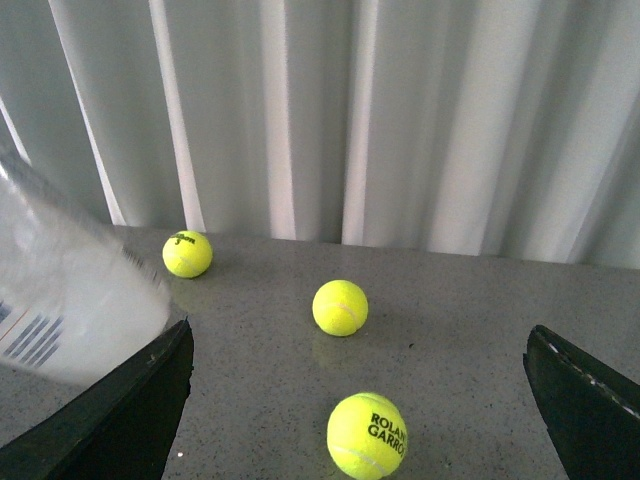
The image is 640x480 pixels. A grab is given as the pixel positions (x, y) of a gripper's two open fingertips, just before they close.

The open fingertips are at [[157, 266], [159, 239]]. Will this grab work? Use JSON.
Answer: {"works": false, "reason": "slips"}

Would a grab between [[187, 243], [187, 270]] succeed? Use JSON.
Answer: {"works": true}

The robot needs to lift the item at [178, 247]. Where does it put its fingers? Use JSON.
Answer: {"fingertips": [[160, 262], [214, 247]]}

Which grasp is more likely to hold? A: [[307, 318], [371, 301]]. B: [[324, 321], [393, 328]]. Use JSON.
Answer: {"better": "A", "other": "finger_hits_object"}

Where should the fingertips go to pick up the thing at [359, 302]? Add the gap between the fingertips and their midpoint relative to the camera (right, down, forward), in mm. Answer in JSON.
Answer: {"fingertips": [[306, 307], [372, 313]], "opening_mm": 80, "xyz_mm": [23, 79, 485]}

